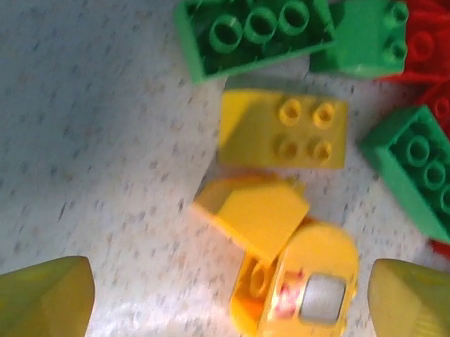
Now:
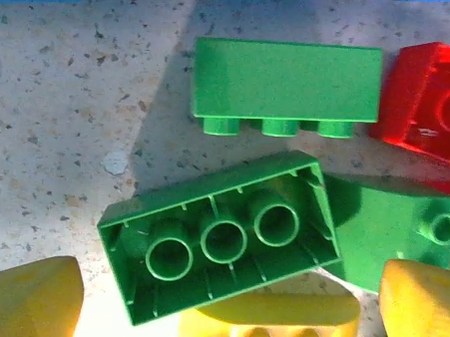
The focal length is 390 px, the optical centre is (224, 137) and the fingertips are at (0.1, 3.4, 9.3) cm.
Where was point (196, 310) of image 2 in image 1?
[238, 88]
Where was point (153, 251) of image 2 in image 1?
[215, 27]
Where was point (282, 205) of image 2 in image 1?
[296, 5]
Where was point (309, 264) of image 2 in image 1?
[317, 43]
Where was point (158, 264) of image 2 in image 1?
[217, 38]
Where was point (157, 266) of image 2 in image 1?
[217, 38]
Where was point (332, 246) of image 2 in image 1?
[331, 32]
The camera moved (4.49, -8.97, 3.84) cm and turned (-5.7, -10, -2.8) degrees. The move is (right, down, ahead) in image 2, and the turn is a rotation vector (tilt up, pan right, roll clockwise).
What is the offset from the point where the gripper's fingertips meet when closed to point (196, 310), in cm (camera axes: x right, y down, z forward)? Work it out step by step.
In image 1: (238, 88)
Lens distortion: small
Without the rotation = (238, 88) rotated by (5.7, 10, 2.8) degrees = (312, 49)
Parallax in y = 49 - 310 = -261 px
Pixels from centre = 49 - 137 = -88 px
Depth = (focal length * move down - pixels from centre * move ahead) / parallax = (390 * (-8.97) - (-88) * 3.84) / (-261) = (-3498.3 - (-337.92)) / (-261) = -3160.38 / (-261) = 12.1 cm
Right of the camera = (x - centre x) * depth / focal length = (196 - 224) * 12.1 / 390 = -0.9 cm
Down from the camera = (y - centre y) * depth / focal length = (310 - 137) * 12.1 / 390 = 5.4 cm
Offset = (right, down, depth) - fingertips = (-0.9, 5.4, 12.1) - (0.1, 3.4, 9.3) = (-1.0, 2.0, 2.8) cm
Between the fingers? no
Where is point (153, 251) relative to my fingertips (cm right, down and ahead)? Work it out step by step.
In image 1: (215, 27)
Lens distortion: small
Without the rotation = (215, 27) rotated by (5.7, 10, 2.8) degrees = (291, -17)
Parallax in y = -17 - 251 = -268 px
Pixels from centre = -17 - 137 = -154 px
Depth = (focal length * move down - pixels from centre * move ahead) / parallax = (390 * (-8.97) - (-154) * 3.84) / (-268) = (-3498.3 - (-591.36)) / (-268) = -2906.94 / (-268) = 10.8 cm
Right of the camera = (x - centre x) * depth / focal length = (153 - 224) * 10.8 / 390 = -2.0 cm
Down from the camera = (y - centre y) * depth / focal length = (251 - 137) * 10.8 / 390 = 3.2 cm
Offset = (right, down, depth) - fingertips = (-2.0, 3.2, 10.8) - (0.1, 3.4, 9.3) = (-2.1, -0.2, 1.5) cm
Between the fingers? maybe
